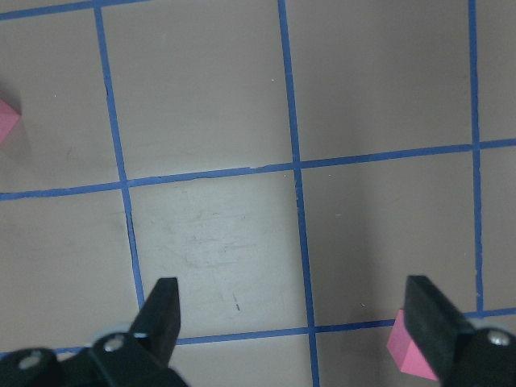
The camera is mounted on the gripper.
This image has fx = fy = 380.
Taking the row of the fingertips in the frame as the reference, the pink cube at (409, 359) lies below it.
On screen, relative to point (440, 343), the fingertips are higher.
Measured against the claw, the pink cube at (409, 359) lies right.
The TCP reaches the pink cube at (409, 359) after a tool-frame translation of 0.167 m to the right, 0.237 m down and 0.283 m forward.
